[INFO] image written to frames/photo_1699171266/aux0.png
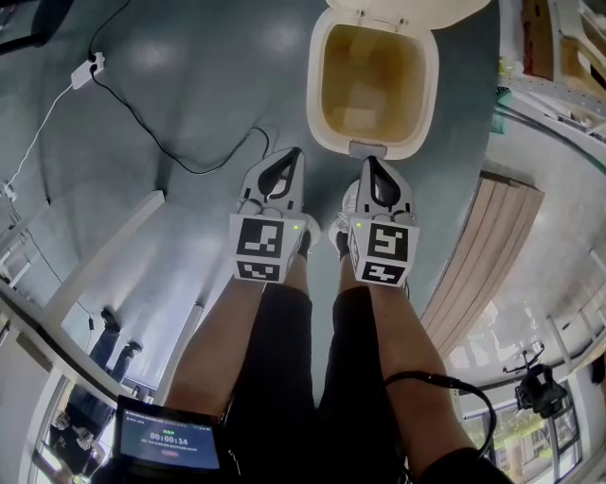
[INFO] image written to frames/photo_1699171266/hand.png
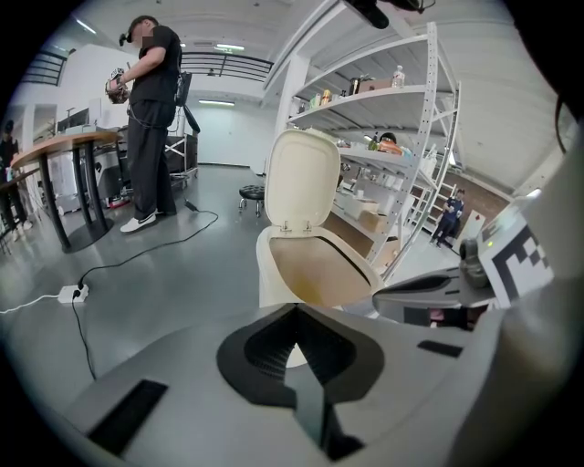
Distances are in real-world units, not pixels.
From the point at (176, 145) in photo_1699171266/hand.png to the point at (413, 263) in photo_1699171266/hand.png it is 4.20 m.
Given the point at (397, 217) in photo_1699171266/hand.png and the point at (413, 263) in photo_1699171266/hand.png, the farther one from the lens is the point at (413, 263) in photo_1699171266/hand.png.
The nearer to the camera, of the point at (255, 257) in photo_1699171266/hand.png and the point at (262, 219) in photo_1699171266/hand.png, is the point at (255, 257) in photo_1699171266/hand.png.
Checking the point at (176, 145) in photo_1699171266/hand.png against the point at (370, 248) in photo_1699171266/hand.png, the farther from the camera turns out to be the point at (176, 145) in photo_1699171266/hand.png.
